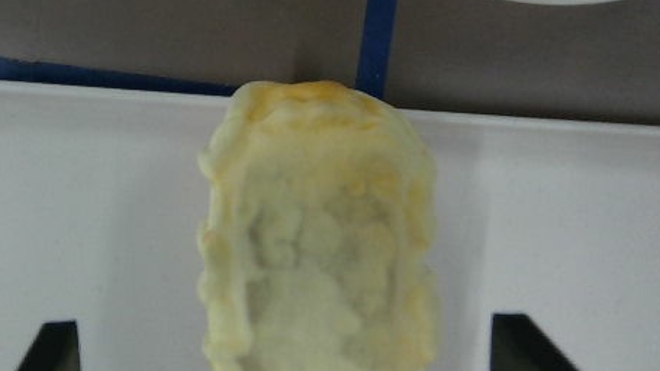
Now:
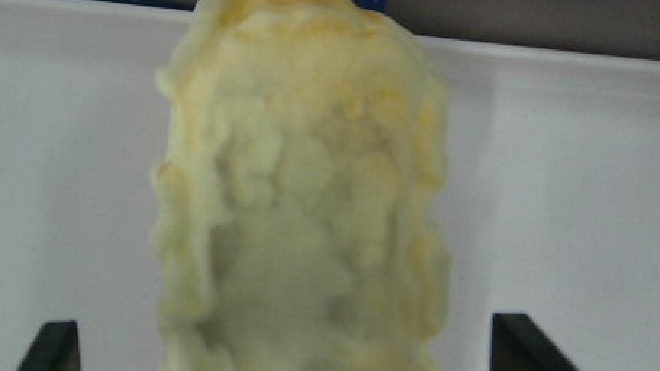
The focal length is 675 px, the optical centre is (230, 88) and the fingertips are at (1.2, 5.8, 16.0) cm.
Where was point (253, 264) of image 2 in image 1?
[281, 310]
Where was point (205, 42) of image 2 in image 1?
[237, 136]
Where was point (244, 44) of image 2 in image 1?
[268, 137]
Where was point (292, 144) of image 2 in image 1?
[308, 217]
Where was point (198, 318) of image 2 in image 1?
[238, 353]
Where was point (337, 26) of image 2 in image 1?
[342, 121]
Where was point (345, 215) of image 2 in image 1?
[353, 271]
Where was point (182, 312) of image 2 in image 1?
[225, 348]
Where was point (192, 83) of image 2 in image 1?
[227, 169]
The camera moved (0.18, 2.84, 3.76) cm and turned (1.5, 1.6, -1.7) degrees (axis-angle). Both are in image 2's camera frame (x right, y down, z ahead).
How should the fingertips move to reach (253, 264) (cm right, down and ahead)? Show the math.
Match in image 1: (281, 310)
Lens distortion: small
Corrected for the turn = (281, 310) rotated by (-1.5, -1.6, 1.7) degrees = (256, 331)
Parallax in y = 331 - 264 = 67 px
Pixels from centre = 331 - 88 = 243 px
Depth = (focal length · move down - pixels from centre · move ahead) / parallax = (675 · 2.84 - 243 · 3.76) / 67 = (1917 - 913.68) / 67 = 1003.32 / 67 = 15.0 cm
Right of the camera = (x - centre x) · depth / focal length = (253 - 230) · 15.0 / 675 = 0.5 cm
Down from the camera = (y - centre y) · depth / focal length = (264 - 88) · 15.0 / 675 = 3.9 cm
Offset = (right, down, depth) - fingertips = (0.5, 3.9, 15.0) - (1.2, 5.8, 16.0) = (-0.7, -1.9, -1.0) cm
Between the fingers? no
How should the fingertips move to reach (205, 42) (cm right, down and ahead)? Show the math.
Match in image 1: (237, 136)
Lens distortion: small
Corrected for the turn = (237, 136) rotated by (-1.5, -1.6, 1.7) degrees = (216, 154)
Parallax in y = 154 - 42 = 112 px
Pixels from centre = 154 - 88 = 66 px
Depth = (focal length · move down - pixels from centre · move ahead) / parallax = (675 · 2.84 - 66 · 3.76) / 112 = (1917 - 248.16) / 112 = 1668.84 / 112 = 14.9 cm
Right of the camera = (x - centre x) · depth / focal length = (205 - 230) · 14.9 / 675 = -0.6 cm
Down from the camera = (y - centre y) · depth / focal length = (42 - 88) · 14.9 / 675 = -1.0 cm
Offset = (right, down, depth) - fingertips = (-0.6, -1.0, 14.9) - (1.2, 5.8, 16.0) = (-1.8, -6.8, -1.1) cm
Between the fingers? no
